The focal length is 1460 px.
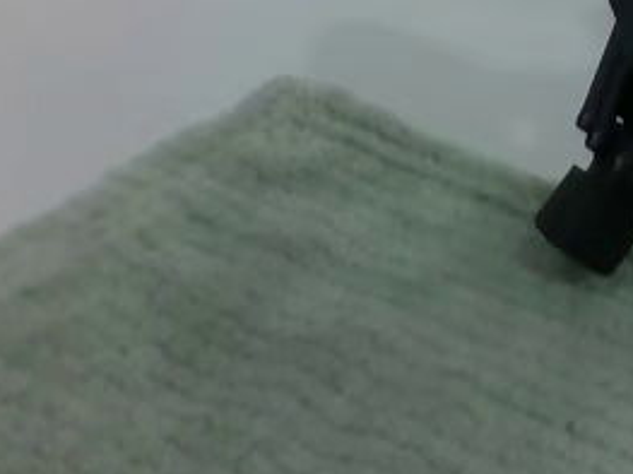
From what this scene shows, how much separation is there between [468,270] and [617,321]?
0.040m

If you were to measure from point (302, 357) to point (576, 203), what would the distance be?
0.084m

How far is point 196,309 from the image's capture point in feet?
1.143

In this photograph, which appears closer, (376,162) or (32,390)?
(32,390)

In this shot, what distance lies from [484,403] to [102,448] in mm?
85

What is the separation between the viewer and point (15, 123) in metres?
0.418

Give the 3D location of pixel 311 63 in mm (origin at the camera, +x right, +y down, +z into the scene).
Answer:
(-2, -55, 467)

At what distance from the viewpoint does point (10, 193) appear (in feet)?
1.269

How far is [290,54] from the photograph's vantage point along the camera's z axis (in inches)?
18.59

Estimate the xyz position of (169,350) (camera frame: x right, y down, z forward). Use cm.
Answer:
(-3.3, 2.6, 33.5)

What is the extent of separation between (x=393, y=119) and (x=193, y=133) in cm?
5.9

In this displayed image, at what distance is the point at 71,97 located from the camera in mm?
434

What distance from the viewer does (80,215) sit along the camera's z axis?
0.377 meters

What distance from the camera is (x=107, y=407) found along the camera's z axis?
316mm

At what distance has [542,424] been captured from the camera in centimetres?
32.4

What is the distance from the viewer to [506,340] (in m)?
0.348

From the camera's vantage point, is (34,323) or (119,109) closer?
(34,323)

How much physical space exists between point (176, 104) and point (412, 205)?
0.086m

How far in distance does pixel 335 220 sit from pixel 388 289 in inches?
1.29

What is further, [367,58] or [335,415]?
[367,58]

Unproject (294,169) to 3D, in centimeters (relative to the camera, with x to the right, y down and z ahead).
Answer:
(-0.6, -1.9, 40.4)
